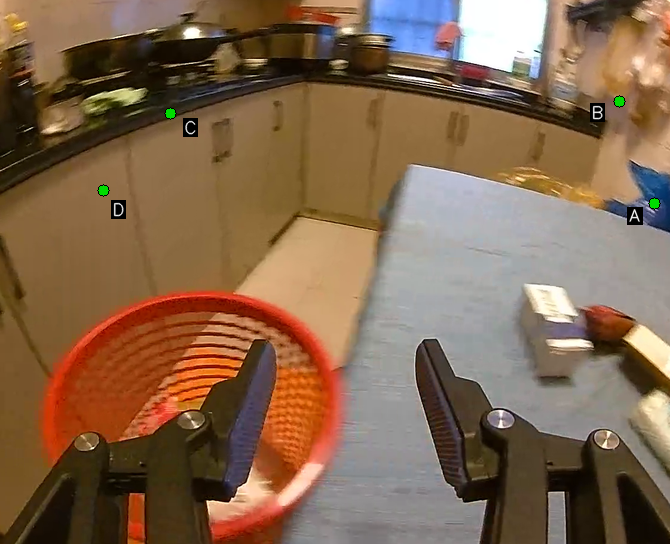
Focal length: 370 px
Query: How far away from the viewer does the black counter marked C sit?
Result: About 0.785 m
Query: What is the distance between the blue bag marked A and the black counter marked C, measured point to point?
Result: About 1.303 m
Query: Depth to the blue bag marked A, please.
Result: About 0.704 m
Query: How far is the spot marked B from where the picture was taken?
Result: About 1.000 m
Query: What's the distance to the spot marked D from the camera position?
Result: About 0.654 m
